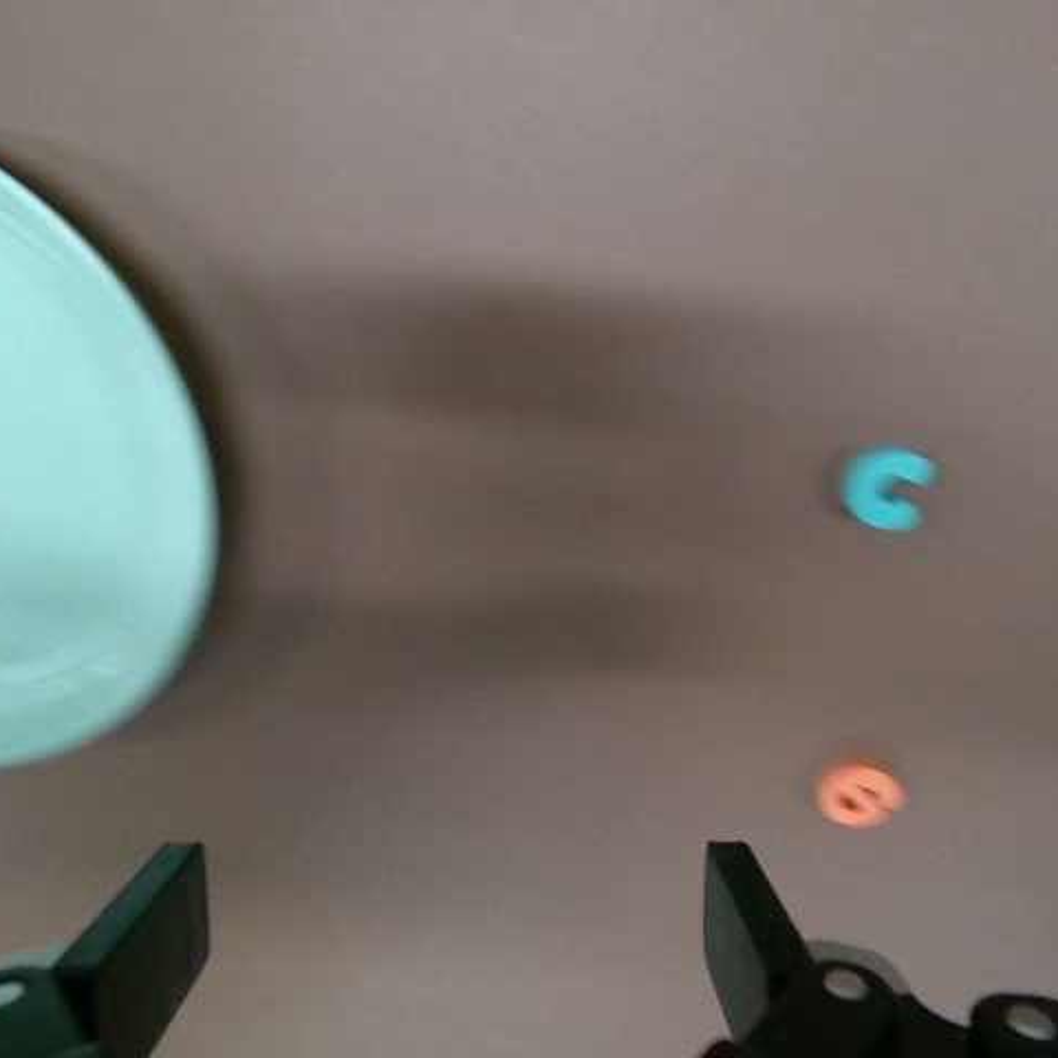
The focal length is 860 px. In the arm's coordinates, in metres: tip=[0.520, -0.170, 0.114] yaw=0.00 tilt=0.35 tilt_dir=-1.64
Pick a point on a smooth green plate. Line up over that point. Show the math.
Smooth green plate: pixel (133, 444)
Where the gripper would land: (486, 575)
Gap right in the image ≈ -0.102 m
Gap up in the image ≈ 0.048 m
Image right, in the arm's axes = (cos(yaw), sin(yaw)) = (cos(0.00), sin(0.00)) = (1.000, 0.000)
Image up, in the arm's axes = (-sin(yaw), cos(yaw)) = (0.000, 1.000)
Move = gap right · image right + gap up · image up = -0.102 · (1.000, 0.000) + 0.048 · (0.000, 1.000) = (-0.102, 0.048) m
New position = tip + move = (0.520, -0.170) + (-0.102, 0.048) = (0.418, -0.122) m
Length of the move = √((-0.102)² + 0.048²) = 0.113 m
Lined up already (within 0.02 m)? 0.113 ≥ 0.02, so no
